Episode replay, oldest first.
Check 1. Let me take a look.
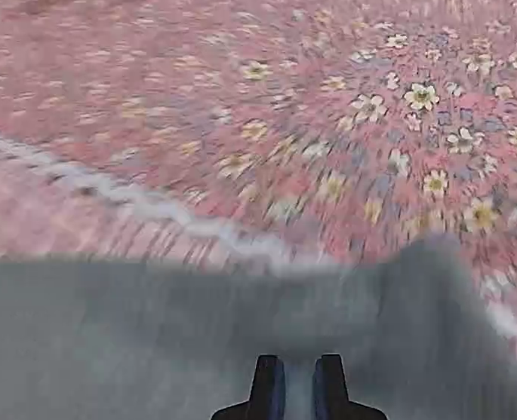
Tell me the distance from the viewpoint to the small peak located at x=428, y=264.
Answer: 12.3 centimeters.
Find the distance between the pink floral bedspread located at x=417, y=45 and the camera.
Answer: Approximately 17.1 centimeters.
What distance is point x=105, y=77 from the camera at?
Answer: About 20.4 centimeters.
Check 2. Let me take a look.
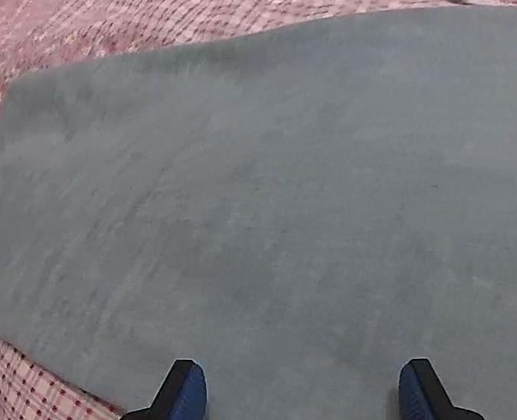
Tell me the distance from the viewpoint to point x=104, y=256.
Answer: Depth: 16.3 centimeters.
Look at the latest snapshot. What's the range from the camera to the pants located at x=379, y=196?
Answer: Looks like 14.3 centimeters.
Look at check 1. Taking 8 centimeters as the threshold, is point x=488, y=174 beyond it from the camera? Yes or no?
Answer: Yes.
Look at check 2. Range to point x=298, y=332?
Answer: 13.1 centimeters from the camera.
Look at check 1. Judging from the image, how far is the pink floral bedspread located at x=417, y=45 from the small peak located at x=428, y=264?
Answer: Roughly 9.6 centimeters.
